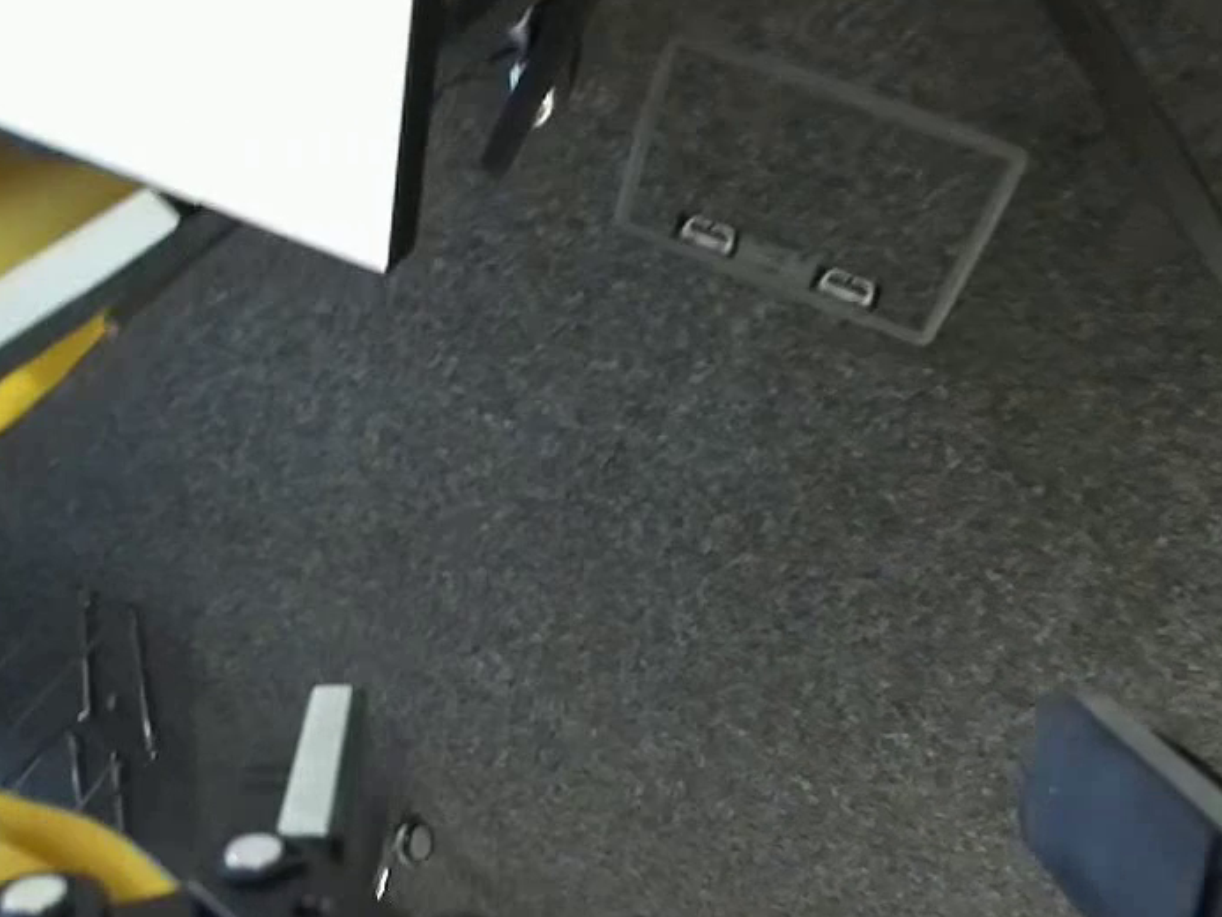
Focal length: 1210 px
**What is the real-world size of the hatch at its longest?**
about 0.354 m

**Say the depth of the hatch.**
about 1.156 m

**Before the grasp: does the hatch fit within a 0.42 m grip aperture? (yes/no)**
yes

